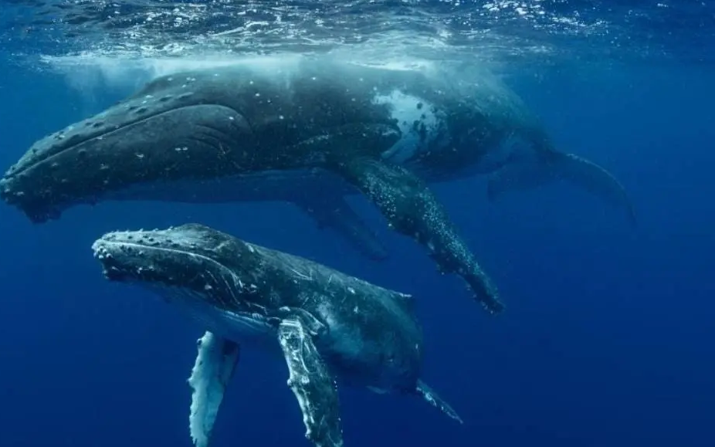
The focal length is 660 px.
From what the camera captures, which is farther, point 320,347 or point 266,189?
point 266,189

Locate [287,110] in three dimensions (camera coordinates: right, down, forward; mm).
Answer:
(-1146, -1860, 10693)

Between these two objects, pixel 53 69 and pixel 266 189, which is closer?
pixel 266 189

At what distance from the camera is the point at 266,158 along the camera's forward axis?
34.3 ft

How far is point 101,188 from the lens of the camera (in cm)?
868

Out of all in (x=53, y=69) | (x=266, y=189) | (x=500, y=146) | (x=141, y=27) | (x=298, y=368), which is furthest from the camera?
(x=53, y=69)

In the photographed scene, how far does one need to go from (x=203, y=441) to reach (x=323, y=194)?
662cm

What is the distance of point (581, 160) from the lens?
62.5ft

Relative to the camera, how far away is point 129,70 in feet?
125

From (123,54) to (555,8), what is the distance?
20127 millimetres

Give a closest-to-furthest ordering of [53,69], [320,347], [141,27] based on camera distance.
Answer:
1. [320,347]
2. [141,27]
3. [53,69]

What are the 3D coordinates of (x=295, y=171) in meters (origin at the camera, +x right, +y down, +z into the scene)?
(-1.05, -0.88, 11.09)

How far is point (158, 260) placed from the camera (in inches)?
259

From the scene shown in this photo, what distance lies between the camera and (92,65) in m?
37.2

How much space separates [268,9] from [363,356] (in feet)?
45.5

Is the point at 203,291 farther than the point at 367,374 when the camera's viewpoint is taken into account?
No

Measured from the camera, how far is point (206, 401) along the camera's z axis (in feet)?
28.2

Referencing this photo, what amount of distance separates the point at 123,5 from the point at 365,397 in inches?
568

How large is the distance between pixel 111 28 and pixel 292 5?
8.77m

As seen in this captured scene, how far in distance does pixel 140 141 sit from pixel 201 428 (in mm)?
3918

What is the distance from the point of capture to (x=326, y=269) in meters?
9.00

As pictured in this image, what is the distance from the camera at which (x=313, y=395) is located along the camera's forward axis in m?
6.51

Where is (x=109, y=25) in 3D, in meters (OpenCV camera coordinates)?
(-9.04, -7.20, 23.51)
